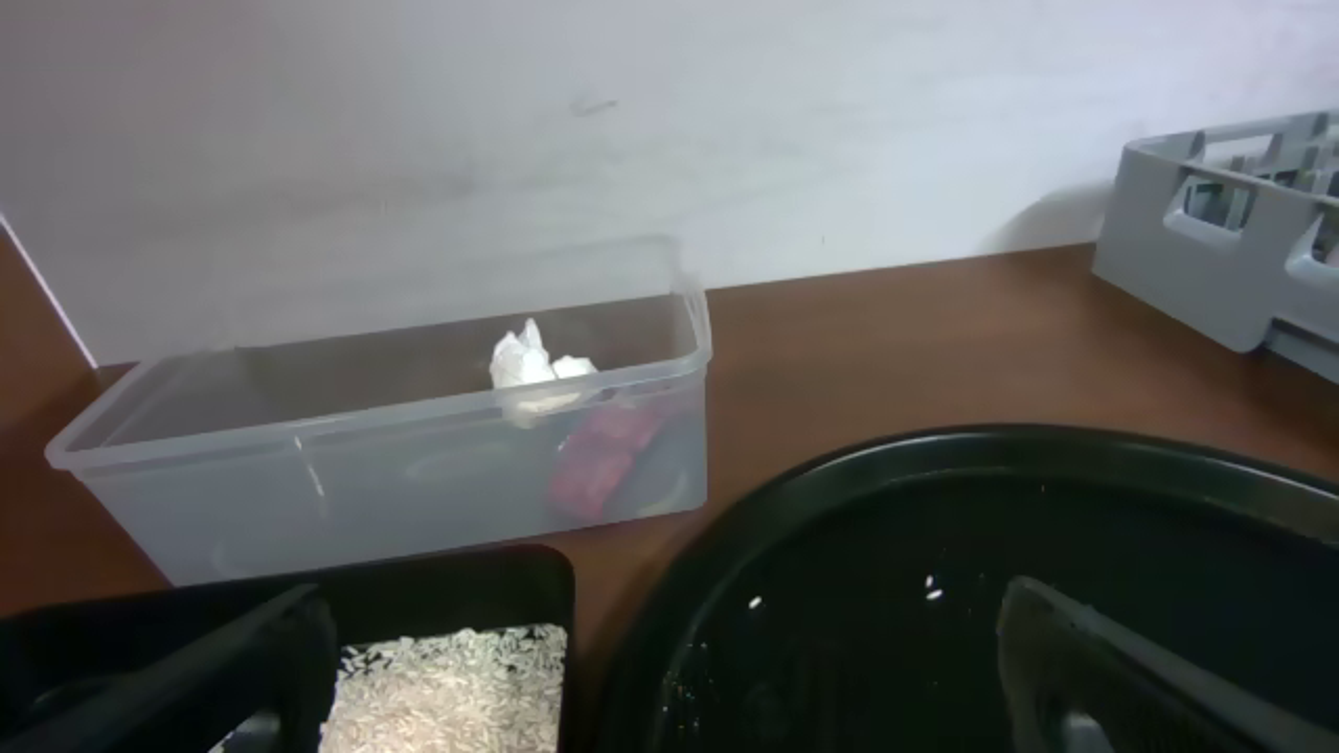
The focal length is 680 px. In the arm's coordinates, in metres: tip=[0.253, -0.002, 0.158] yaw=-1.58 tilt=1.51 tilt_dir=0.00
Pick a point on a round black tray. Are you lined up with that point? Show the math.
Round black tray: at (1003, 544)
Spot straight below the gripper: below the image
Error right in the image: about 0.137 m
Error up in the image: about 0.173 m
Image right, in the arm's axes = (cos(yaw), sin(yaw)) = (cos(-1.58), sin(-1.58)) = (-0.009, -1.000)
Image up, in the arm's axes = (-sin(yaw), cos(yaw)) = (1.000, -0.009)
Move = error right * image right + error up * image up = 0.137 * (-0.009, -1.000) + 0.173 * (1.000, -0.009) = (0.172, -0.139) m
Target = tip + move = (0.253, -0.002) + (0.172, -0.139) = (0.425, -0.141) m
Distance to move = sqrt(0.172^2 + (-0.139)^2) = 0.221 m
Lined up (within 0.02 m)? 0.221 >= 0.02, so no
